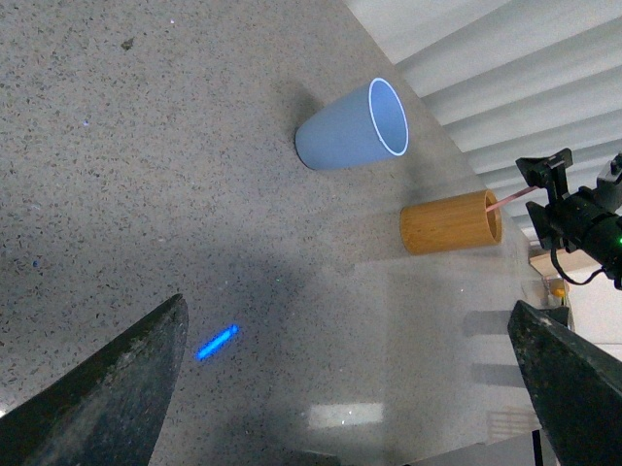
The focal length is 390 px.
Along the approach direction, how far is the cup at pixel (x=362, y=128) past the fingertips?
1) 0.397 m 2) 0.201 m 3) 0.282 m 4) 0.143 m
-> 3
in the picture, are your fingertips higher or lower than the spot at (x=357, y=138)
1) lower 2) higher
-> 1
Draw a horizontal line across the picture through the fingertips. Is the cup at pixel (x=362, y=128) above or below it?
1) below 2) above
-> 2
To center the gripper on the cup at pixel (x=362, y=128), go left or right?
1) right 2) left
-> 1
